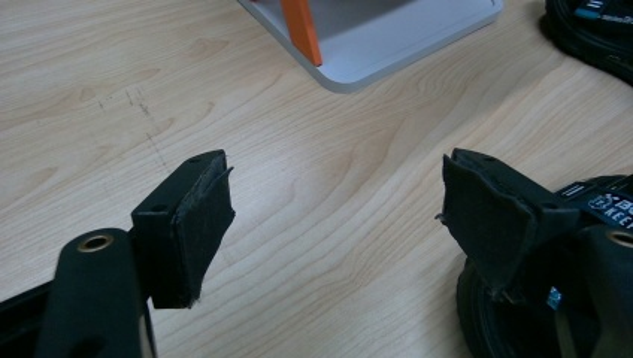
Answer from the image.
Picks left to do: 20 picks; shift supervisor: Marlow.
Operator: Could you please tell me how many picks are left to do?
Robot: There are 20 picks left to do.
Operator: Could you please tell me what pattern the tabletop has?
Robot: Light wood grain
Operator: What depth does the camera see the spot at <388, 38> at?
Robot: 31.0 centimeters.
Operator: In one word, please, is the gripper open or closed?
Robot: Open
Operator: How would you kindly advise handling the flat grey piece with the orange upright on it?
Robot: Keep it level and move it gently so the orange upright isn't knocked.
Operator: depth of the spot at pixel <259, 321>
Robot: 18.1 centimeters.
